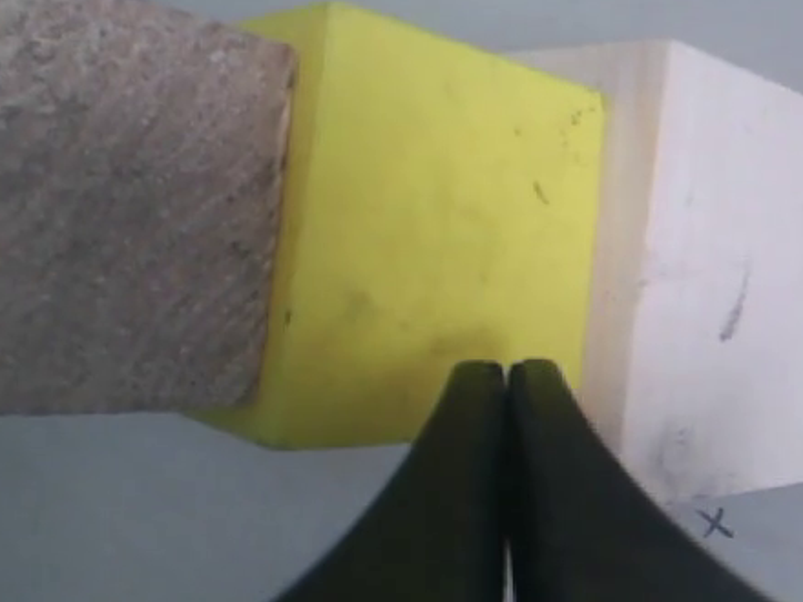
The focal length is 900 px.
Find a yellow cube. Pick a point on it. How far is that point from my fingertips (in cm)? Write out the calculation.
Where the fingertips would meet: pixel (506, 431), depth ≈ 12.0 cm
Yellow cube: pixel (444, 185), depth ≈ 13.2 cm
Forward = object depth - fingertip depth = 13.2 - 12.0 = 1.2 cm
Right of the fingertips ≈ -0.9 cm
Down from the fingertips ≈ -3.3 cm
Total distance = √(forward² + right² + down²) = √(1.2² + (-0.9)² + (-3.3)²) = 3.6 cm
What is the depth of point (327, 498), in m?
0.332
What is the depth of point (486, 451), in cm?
9.1
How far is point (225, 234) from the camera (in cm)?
11.3
